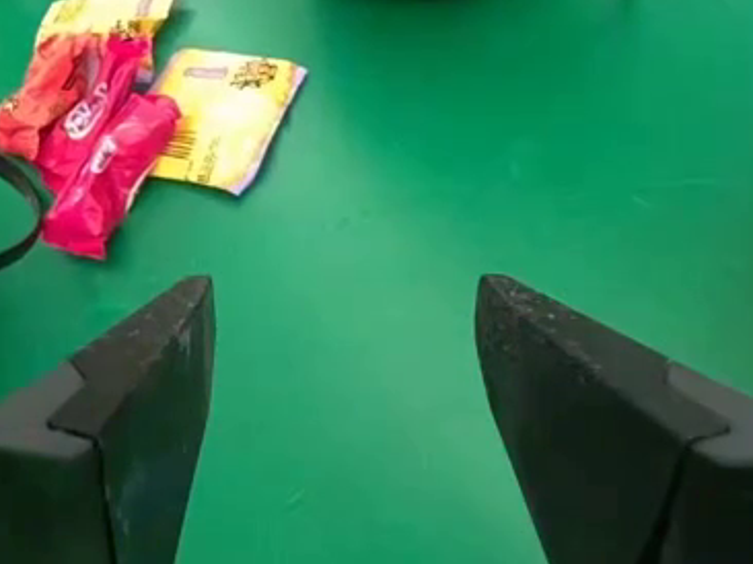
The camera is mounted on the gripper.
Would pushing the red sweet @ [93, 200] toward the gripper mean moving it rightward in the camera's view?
yes

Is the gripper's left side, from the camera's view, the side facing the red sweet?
yes

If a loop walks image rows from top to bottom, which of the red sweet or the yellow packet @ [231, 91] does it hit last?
the red sweet

